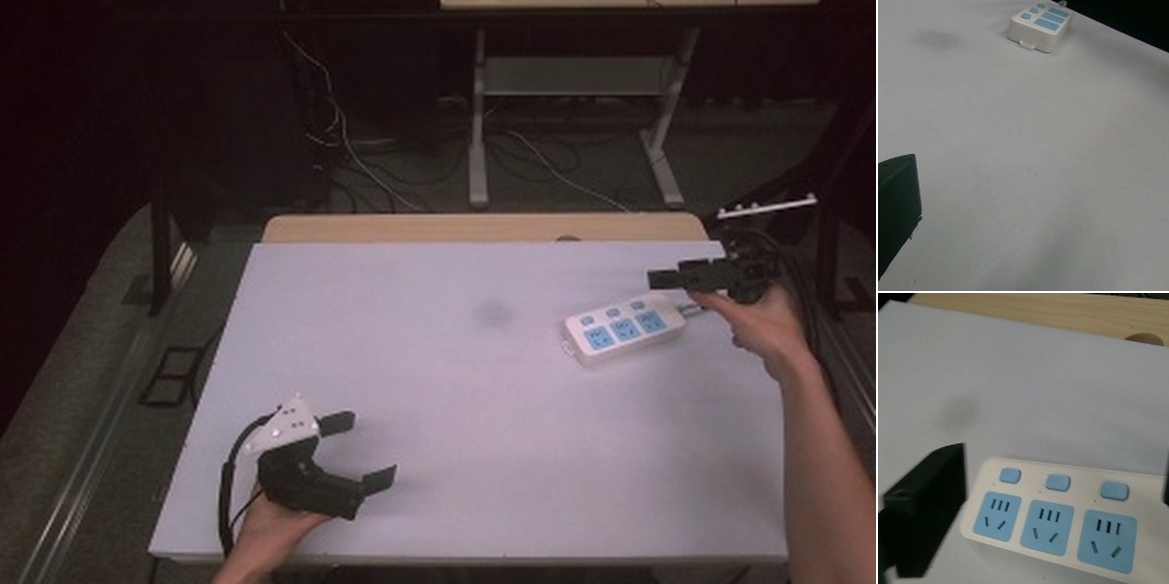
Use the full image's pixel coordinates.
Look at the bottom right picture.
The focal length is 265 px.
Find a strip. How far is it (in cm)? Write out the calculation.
Location: (1073, 521)
Endpoints: (1075, 567), (1087, 468)
Size in pixels = sqrt((1087 - 1075)**2 + (567 - 468)**2) = 100 px
Physical size ~ 6.7 cm
Depth = focal length * physical size / size in pixels = 265 * 6.7 / 100 = 17.8 cm
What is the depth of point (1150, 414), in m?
0.232
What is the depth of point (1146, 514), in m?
0.168
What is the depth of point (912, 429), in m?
0.332
